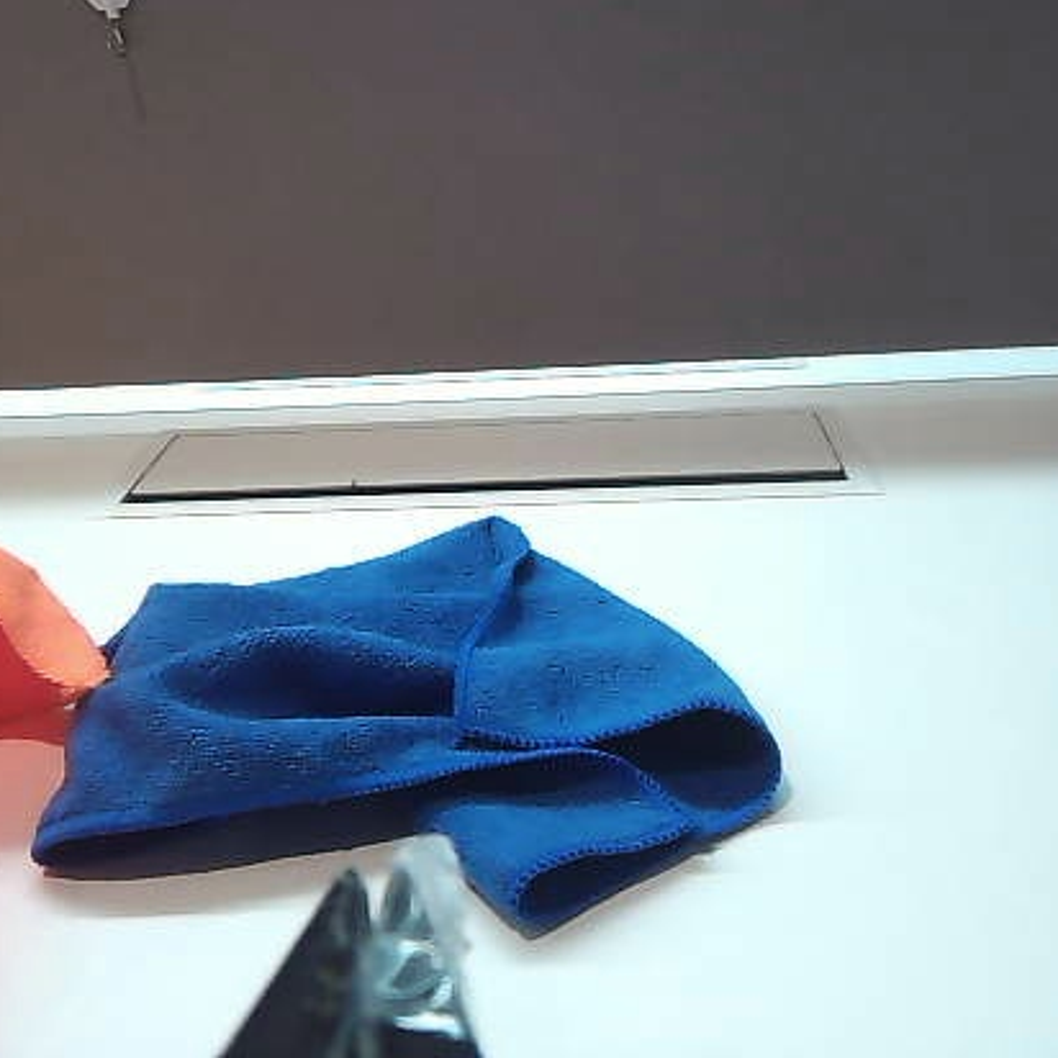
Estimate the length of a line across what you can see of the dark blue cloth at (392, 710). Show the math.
Actual size ~ 21.1 cm
Edge pixels: (110, 676), (780, 759)
Size in pixels = sqrt((780 - 110)**2 + (759 - 676)**2) = 675 px
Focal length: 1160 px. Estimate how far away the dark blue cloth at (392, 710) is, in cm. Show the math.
Depth = focal length * actual size / size in pixels = 1160 * 21.1 / 675 = 36.3 cm
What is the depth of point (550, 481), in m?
0.599
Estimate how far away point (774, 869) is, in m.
0.338
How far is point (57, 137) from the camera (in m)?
0.658
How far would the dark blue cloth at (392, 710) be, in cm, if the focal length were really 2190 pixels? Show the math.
Depth = focal length * actual size / size in pixels = 2190 * 21.1 / 675 = 68.5 cm
